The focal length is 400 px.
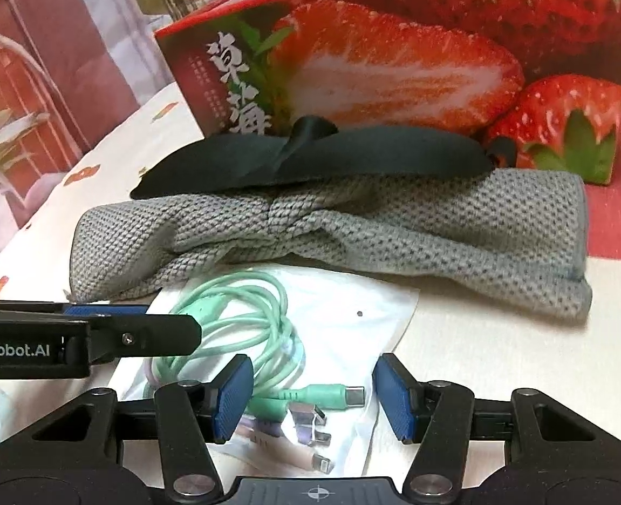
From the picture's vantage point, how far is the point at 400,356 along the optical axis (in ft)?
0.550

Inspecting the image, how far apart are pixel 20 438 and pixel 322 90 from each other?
9.25 inches

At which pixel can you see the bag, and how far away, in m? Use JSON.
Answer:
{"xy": [365, 316], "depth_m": 0.182}

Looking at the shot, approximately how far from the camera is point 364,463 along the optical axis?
13.2 cm

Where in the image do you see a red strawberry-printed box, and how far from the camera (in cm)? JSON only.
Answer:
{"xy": [414, 57], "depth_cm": 19.6}

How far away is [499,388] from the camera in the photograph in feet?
0.469

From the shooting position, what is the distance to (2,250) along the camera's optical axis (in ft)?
1.281

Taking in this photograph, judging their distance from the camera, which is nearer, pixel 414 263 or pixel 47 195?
pixel 414 263

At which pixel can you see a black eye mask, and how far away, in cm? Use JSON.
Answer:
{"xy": [322, 160], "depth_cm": 19.0}

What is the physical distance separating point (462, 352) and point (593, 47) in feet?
0.536

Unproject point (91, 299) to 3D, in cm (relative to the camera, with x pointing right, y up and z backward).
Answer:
(-13.2, -2.7, -21.6)

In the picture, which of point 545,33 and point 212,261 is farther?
point 212,261

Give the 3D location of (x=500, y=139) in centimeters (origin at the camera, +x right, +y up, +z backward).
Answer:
(10.7, 6.5, -20.4)

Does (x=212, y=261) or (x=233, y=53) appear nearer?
(x=212, y=261)

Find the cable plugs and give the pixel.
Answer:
[333, 395]

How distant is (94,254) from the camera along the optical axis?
8.32 inches

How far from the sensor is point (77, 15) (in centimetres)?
42.9

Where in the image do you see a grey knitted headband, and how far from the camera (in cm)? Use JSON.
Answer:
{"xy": [333, 235], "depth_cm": 19.2}

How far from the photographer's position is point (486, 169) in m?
0.161

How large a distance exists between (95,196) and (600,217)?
444 millimetres

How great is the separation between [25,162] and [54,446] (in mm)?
495

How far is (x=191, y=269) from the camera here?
21.6cm
